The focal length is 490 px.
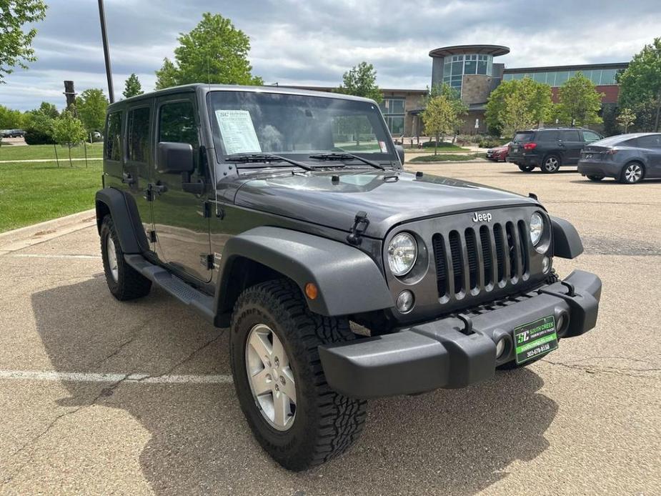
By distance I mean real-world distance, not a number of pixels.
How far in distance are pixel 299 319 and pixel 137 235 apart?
2916 millimetres

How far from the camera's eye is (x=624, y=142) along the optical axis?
14.2m

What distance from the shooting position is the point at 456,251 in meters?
2.41

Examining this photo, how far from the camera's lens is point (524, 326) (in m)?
2.33

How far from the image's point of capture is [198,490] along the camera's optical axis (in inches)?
89.9

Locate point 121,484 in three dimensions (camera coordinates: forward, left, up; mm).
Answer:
(2326, 999, -1130)

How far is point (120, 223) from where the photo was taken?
453 cm

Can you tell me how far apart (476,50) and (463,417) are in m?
76.6

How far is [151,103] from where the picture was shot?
13.1 ft

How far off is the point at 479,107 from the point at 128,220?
219 feet

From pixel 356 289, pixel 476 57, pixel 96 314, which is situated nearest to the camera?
pixel 356 289

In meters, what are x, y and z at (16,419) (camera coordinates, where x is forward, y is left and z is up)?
(2.90, 1.86, -1.02)

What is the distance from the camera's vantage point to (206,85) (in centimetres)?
333

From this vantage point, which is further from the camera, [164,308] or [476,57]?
[476,57]

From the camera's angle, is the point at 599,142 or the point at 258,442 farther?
the point at 599,142

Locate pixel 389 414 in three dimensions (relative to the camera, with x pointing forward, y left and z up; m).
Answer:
(2.92, -0.35, -0.99)

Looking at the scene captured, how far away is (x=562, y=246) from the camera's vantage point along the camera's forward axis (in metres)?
3.08

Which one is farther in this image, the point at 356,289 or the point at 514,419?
the point at 514,419

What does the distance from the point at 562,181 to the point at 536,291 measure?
13821mm

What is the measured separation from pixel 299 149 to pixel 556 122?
52.7m

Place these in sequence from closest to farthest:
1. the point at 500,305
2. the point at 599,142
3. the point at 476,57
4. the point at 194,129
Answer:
the point at 500,305
the point at 194,129
the point at 599,142
the point at 476,57

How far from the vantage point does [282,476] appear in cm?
238

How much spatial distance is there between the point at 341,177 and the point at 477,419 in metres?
1.69
